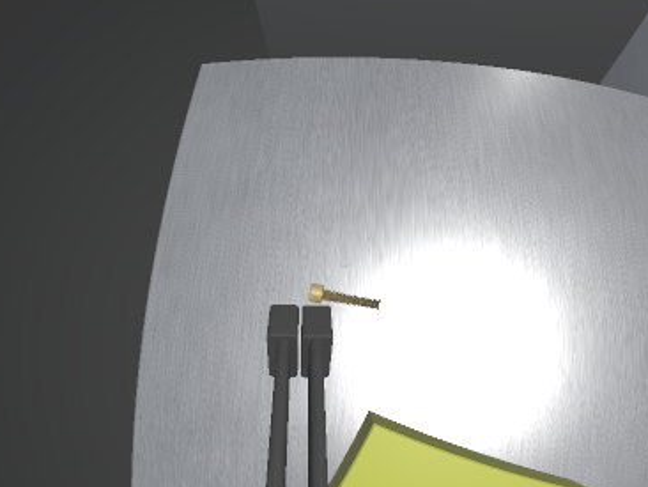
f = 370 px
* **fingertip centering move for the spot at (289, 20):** left: 1.9 centimetres and up: 11.1 centimetres
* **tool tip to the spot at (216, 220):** 10.7 centimetres
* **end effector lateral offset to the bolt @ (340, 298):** right: 1.9 centimetres
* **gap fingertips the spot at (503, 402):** 12.4 centimetres
